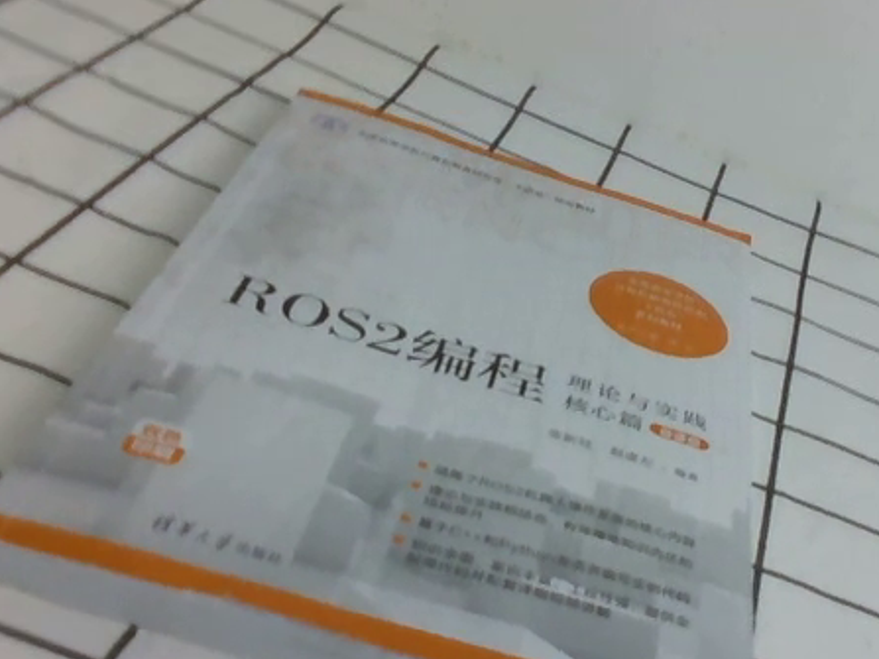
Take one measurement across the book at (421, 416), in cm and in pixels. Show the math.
Actual span ≈ 18.8 cm
Edges: (118, 326), (750, 514)
Span in the image = sqrt((750 - 118)^2 + (514 - 326)^2) = 659 px
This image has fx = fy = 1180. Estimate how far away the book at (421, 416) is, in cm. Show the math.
Depth = focal length * actual span / span in the image = 1180 * 18.8 / 659 = 33.7 cm
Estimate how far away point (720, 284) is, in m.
0.446
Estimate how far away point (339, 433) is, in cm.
32.2
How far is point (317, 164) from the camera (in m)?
0.427
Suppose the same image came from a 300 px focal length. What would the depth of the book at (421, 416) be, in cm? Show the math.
Depth = focal length * actual span / span in the image = 300 * 18.8 / 659 = 8.6 cm
